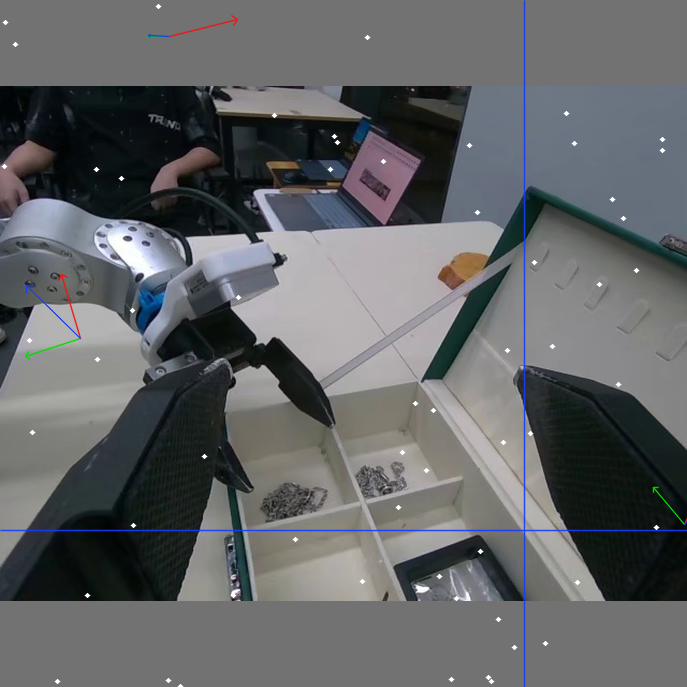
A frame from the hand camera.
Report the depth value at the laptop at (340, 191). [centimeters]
129.6 cm
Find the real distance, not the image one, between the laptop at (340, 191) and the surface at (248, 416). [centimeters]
111.2 cm
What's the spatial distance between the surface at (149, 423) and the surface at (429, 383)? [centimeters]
30.7 cm
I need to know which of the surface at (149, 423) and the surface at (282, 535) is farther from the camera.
The surface at (282, 535)
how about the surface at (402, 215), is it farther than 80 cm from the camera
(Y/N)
Y
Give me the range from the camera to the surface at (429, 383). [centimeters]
35.5 cm
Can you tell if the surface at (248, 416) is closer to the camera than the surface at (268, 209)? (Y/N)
Y
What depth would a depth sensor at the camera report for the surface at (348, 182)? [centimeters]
126.4 cm
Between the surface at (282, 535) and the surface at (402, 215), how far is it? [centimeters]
95.5 cm
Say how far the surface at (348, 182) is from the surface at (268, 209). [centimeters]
27.2 cm
